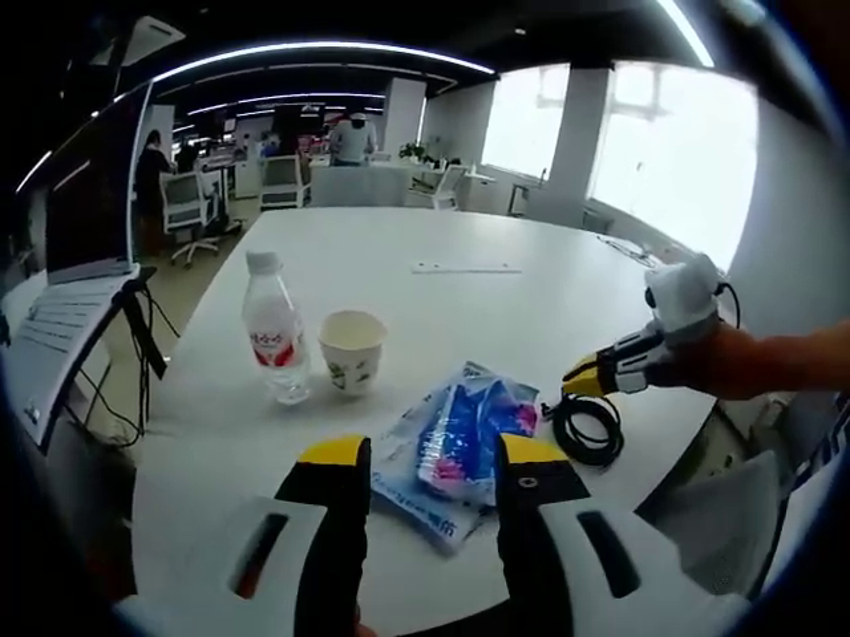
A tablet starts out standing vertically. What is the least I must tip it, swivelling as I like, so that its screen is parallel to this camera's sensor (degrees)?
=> About 34 degrees.
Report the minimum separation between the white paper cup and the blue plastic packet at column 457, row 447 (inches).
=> About 3 inches.
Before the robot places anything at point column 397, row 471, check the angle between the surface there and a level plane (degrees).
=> About 7 degrees.
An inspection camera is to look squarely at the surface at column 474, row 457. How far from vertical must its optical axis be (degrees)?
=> About 13 degrees.
